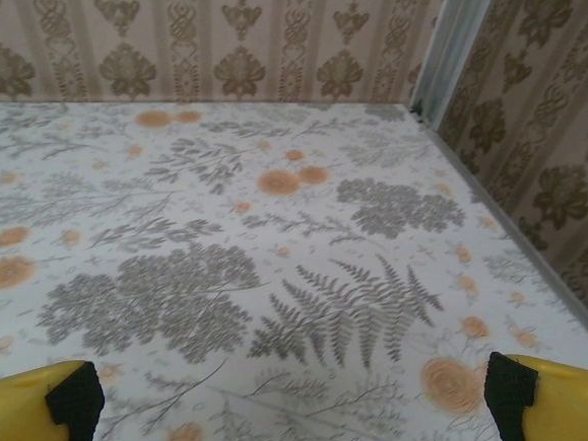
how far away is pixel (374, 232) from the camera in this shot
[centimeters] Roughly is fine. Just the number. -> 37
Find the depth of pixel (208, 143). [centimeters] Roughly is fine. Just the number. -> 44
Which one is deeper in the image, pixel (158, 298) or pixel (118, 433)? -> pixel (158, 298)
